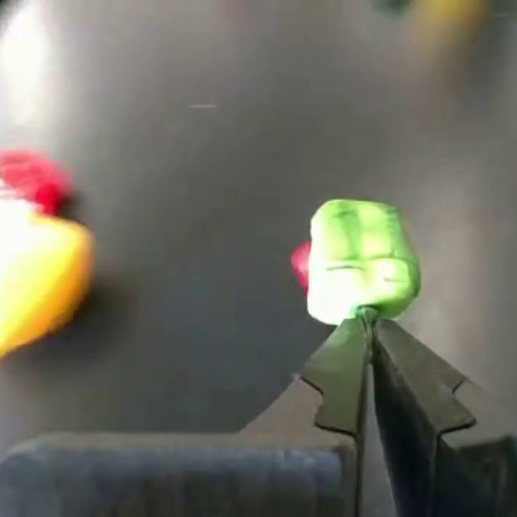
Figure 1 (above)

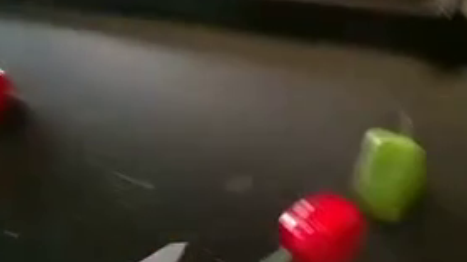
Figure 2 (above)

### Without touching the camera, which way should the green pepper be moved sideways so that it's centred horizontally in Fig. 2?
left

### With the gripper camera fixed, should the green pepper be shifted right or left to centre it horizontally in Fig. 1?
left

